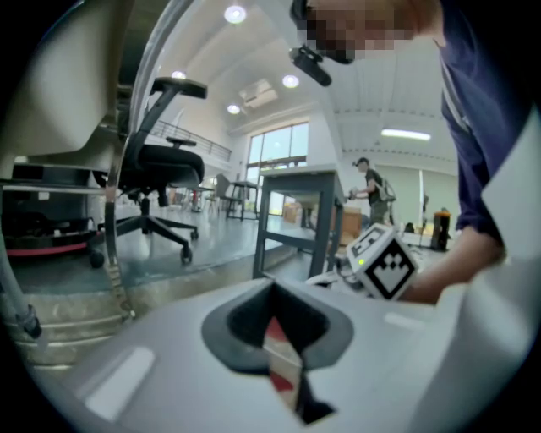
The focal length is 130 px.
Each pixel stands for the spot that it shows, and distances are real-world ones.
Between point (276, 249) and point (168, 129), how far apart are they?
262.01 inches

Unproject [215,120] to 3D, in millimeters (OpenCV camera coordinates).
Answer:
(-2882, -5035, 5384)

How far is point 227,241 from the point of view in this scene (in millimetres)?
894

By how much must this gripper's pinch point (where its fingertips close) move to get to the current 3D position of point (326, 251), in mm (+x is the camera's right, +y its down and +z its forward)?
(228, 94, 400)

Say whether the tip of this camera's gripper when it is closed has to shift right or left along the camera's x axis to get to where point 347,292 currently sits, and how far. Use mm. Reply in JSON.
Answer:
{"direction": "right", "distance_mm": 84}

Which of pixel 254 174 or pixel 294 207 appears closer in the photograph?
pixel 294 207

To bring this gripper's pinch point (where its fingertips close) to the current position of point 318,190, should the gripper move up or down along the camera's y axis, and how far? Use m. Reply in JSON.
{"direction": "up", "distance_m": 0.166}

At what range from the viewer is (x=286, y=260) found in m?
0.993

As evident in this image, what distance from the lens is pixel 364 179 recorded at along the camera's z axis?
3.460 metres

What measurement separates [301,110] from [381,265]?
621.2 centimetres

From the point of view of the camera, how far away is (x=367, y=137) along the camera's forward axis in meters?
2.690

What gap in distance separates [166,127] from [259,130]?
4294mm

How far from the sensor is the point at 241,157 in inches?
243.16

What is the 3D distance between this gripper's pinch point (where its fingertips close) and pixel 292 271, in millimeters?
759

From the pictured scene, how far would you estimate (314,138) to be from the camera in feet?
13.849

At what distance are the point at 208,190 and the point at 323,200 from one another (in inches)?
140.43

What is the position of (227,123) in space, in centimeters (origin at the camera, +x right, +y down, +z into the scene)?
(-243.1, -520.8, 597.2)

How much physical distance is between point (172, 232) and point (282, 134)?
244.91 inches

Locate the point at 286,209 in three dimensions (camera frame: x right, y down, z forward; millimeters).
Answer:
(485, -261, 4180)

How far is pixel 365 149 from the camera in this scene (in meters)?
3.264

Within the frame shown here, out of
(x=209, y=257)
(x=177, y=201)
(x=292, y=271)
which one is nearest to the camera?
(x=209, y=257)

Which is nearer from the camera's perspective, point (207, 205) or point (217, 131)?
point (207, 205)

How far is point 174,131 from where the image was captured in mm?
4125

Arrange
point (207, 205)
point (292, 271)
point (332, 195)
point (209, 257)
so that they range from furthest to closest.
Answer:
1. point (207, 205)
2. point (292, 271)
3. point (209, 257)
4. point (332, 195)

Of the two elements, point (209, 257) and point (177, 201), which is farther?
point (177, 201)

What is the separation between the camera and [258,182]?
563.5cm

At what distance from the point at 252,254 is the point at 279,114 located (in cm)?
615.2
